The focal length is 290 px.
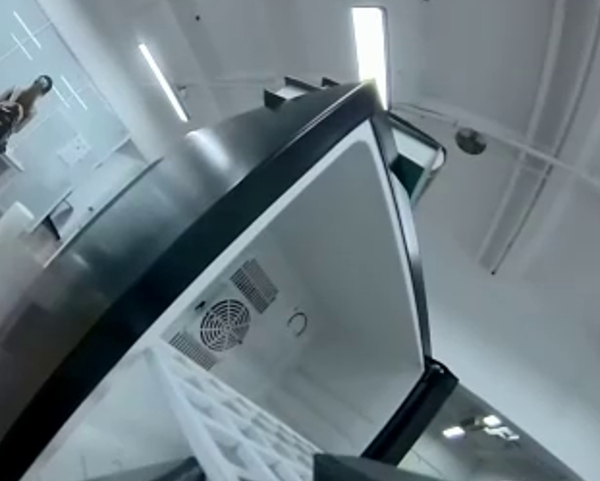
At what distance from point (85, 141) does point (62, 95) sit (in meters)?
0.787

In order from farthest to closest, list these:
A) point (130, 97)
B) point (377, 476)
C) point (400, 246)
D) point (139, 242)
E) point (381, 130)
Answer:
point (130, 97)
point (400, 246)
point (381, 130)
point (139, 242)
point (377, 476)

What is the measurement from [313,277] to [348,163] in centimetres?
22.2

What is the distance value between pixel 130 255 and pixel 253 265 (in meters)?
0.260

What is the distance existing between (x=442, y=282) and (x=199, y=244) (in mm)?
3118

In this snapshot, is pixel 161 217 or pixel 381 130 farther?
pixel 381 130

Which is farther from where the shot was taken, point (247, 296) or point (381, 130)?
point (247, 296)

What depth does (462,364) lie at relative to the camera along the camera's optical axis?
234.8cm

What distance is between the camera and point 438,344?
2.500m

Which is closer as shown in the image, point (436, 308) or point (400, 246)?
point (400, 246)

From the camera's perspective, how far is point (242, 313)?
15.52 inches

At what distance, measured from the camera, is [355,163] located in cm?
21.9

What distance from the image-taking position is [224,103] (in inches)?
168.68

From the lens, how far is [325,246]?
33.4cm

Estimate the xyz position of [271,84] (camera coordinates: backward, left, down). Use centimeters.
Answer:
(-349.3, 31.2, -191.2)

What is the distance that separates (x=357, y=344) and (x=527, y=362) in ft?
9.164

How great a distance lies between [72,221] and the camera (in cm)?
382.5

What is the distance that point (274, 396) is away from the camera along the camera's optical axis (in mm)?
442

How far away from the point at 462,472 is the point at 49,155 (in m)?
8.067

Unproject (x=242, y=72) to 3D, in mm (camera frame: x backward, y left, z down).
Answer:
(-3628, 684, -2185)

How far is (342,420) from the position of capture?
37.3 cm

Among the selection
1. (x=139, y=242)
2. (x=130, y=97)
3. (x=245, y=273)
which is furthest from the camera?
(x=130, y=97)

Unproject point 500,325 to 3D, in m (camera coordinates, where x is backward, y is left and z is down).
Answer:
(-2.456, -1.936, 0.708)
